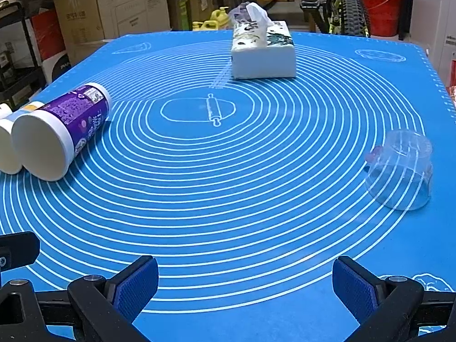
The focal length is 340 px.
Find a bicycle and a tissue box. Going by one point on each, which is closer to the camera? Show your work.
Bicycle: at (343, 13), depth: about 76.6 cm
Tissue box: at (252, 59), depth: about 44.9 cm
Compare the depths: 44.9 < 76.6
Closer to the camera: tissue box
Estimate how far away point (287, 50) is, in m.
0.441
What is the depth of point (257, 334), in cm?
19.9
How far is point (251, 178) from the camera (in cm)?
31.1
